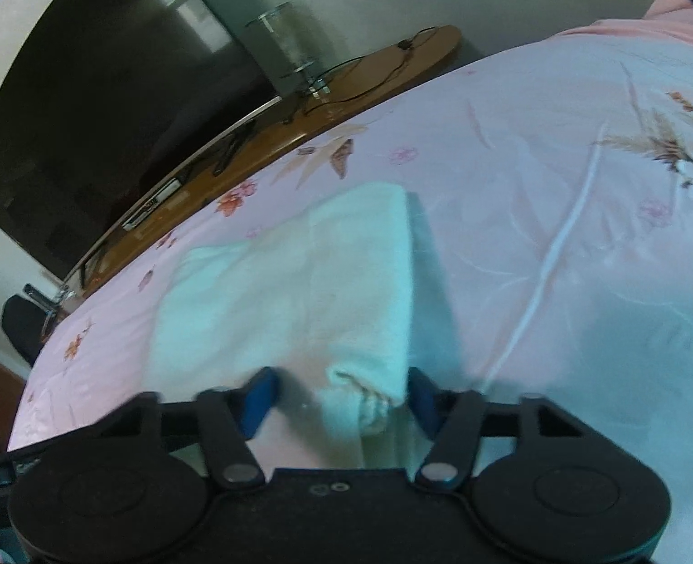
1. Estimate the distance from the camera to the spot at <108, 166>. Give it in cm.
76.3
2. Depth to the spot at <191, 212>, please. Give it in cm.
74.6
3. Report the depth value at the spot at <434, 270>. Give it in cm.
18.5
4. From where this photo was taken, how far away is the spot at <463, 295> in cm?
16.7
5. Looking at this photo, what's the depth of the spot at <497, 61> in cm?
30.7
6. Of the spot at <399, 463> and the spot at <466, 54>, which has the smaller depth?
spot at <399, 463>
7. how far away is the spot at <434, 270> from the spot at <399, 463>
Give it in cm.
10.8
